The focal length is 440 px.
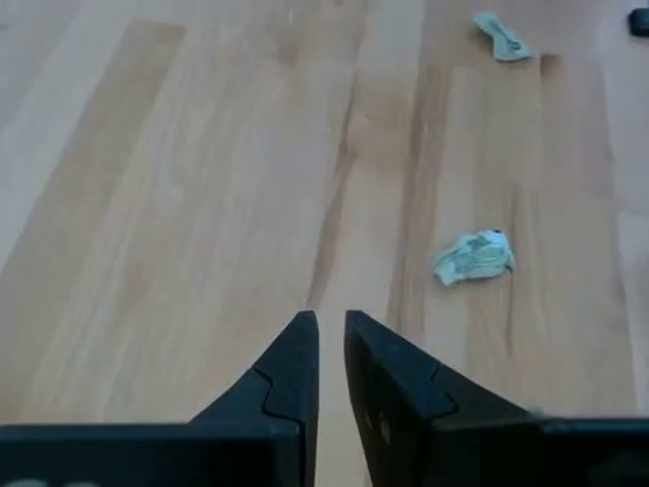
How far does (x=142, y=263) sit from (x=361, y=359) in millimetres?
209

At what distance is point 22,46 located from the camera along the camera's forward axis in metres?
0.326

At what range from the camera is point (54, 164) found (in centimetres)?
28.4

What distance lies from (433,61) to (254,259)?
21.7 centimetres

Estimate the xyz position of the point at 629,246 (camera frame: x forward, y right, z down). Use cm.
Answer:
(29.7, 19.5, 0.2)

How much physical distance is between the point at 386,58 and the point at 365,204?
13.5cm

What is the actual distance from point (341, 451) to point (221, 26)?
0.325 metres

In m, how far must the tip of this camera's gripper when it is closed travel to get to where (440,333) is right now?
0.167

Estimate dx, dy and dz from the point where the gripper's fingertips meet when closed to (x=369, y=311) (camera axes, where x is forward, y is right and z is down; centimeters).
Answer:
(15.2, 2.5, 2.0)

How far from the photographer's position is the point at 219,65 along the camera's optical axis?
334 millimetres

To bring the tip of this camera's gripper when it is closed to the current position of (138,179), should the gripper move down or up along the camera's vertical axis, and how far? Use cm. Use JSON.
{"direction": "up", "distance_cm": 6.3}

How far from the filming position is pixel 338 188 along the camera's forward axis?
0.969ft

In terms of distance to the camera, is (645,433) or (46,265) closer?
(645,433)

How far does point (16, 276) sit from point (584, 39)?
0.460m

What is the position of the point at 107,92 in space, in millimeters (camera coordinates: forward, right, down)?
(314, -162, -113)

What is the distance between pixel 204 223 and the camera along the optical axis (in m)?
0.276

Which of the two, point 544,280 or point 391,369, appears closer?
point 391,369

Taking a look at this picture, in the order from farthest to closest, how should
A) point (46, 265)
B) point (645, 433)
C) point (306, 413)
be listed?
1. point (46, 265)
2. point (306, 413)
3. point (645, 433)

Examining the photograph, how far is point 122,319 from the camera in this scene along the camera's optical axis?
0.245 meters

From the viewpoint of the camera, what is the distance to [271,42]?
34.8cm

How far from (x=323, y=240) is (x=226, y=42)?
188 millimetres

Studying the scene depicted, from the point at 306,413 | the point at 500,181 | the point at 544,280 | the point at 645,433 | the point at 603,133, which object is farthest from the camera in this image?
the point at 603,133

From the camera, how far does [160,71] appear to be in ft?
1.072

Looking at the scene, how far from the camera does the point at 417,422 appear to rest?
0.208 feet

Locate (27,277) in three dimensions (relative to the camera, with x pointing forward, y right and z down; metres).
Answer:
(0.250, -0.180, 0.021)

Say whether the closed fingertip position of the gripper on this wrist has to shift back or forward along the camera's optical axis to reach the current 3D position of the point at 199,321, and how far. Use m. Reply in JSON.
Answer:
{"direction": "forward", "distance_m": 0.139}
